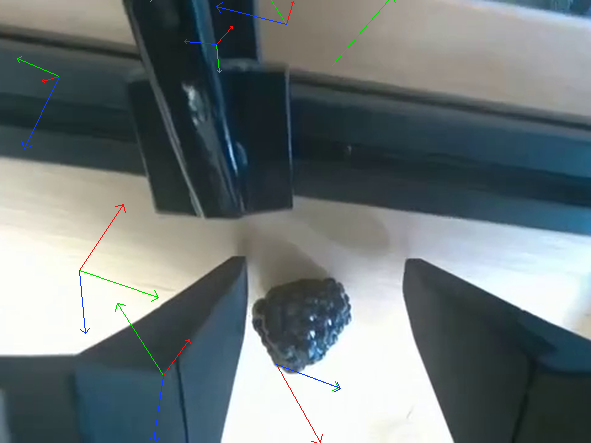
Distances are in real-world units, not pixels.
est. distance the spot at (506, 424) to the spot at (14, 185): 11.7 cm
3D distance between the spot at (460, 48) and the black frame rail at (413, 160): 2.8 cm
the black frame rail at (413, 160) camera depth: 7.6 cm
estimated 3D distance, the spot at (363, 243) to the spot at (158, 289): 6.1 cm
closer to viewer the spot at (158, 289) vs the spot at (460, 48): The spot at (460, 48)
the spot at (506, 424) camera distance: 6.5 cm
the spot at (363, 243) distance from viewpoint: 11.0 cm
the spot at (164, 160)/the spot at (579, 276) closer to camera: The spot at (164, 160)
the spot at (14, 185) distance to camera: 9.8 cm
